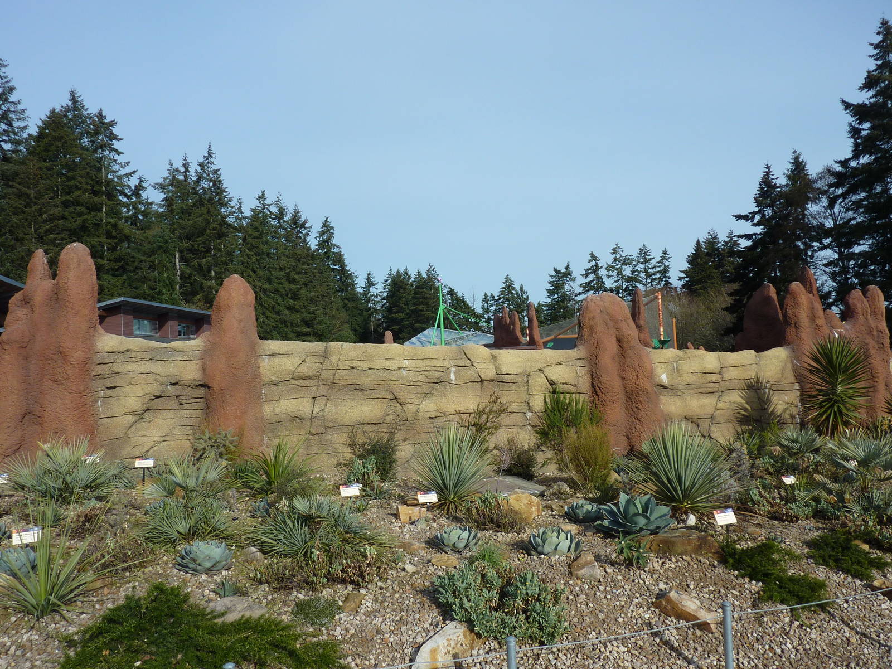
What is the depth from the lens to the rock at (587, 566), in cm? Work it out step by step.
Edge pixels: (570, 570), (600, 570)
Actual size across the line of sight ≈ 18.9 cm
Apparent size = 600 − 570 = 30 px
Focal length ≈ 640 px
Depth = focal length × actual size / apparent size = 640 × 18.9 / 30 = 403.2 cm
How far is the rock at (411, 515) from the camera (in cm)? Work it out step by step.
Edge pixels: (396, 513), (426, 515)
Actual size across the line of sight ≈ 22.7 cm
Apparent size = √((426 − 396)² + (515 − 513)²) = 30 px
Depth = focal length × actual size / apparent size = 640 × 22.7 / 30 = 484.3 cm
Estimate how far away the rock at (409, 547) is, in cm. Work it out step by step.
Edge pixels: (396, 547), (426, 547)
Actual size across the line of sight ≈ 21.1 cm
Apparent size = 426 − 396 = 30 px
Depth = focal length × actual size / apparent size = 640 × 21.1 / 30 = 450.1 cm
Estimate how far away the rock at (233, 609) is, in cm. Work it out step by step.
Edge pixels: (207, 607), (267, 610)
Actual size across the line of sight ≈ 29.9 cm
Apparent size = √((267 − 207)² + (610 − 607)²) = 60 px
Depth = focal length × actual size / apparent size = 640 × 29.9 / 60 = 318.9 cm
